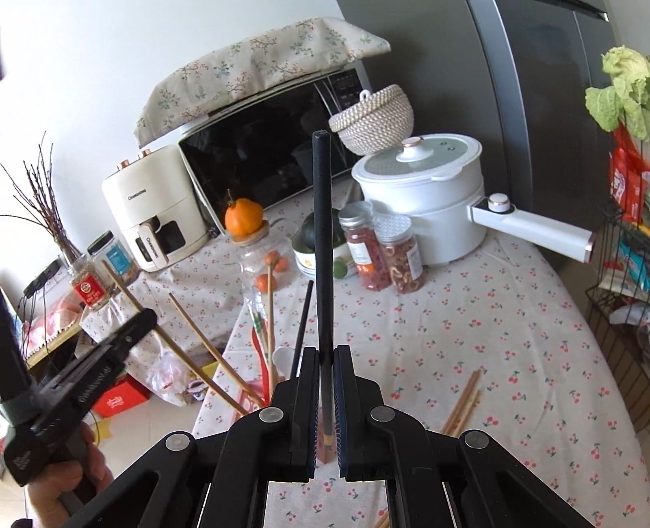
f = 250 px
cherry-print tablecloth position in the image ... (488,333)
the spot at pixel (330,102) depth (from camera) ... 614 mm
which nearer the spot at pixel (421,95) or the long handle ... The long handle
